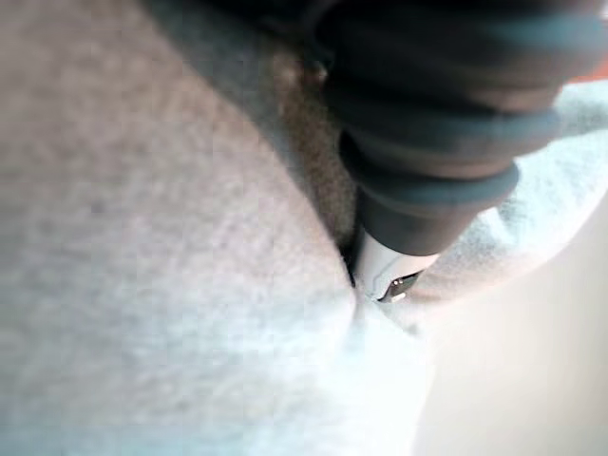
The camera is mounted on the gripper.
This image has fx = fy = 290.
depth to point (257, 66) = 6.4 cm
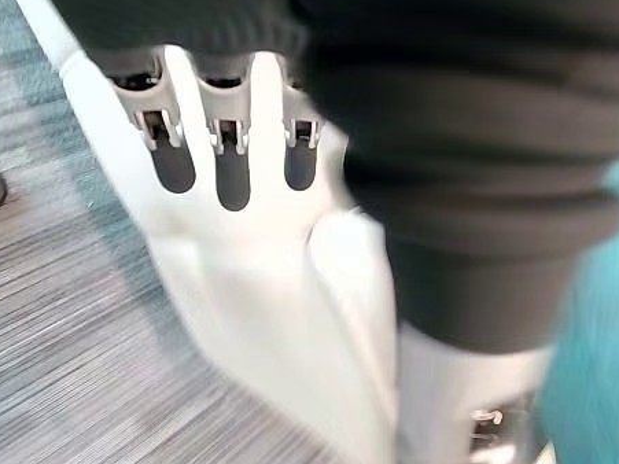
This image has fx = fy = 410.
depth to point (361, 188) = 6.5 cm
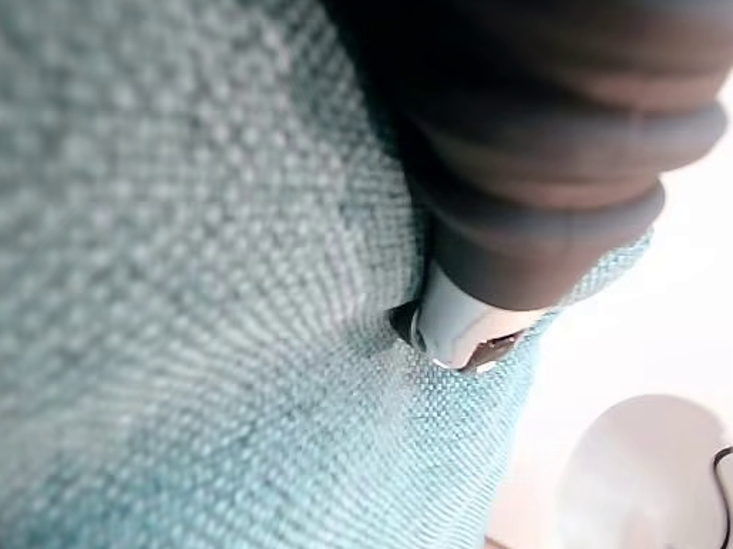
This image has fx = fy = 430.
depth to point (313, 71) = 6.3 cm
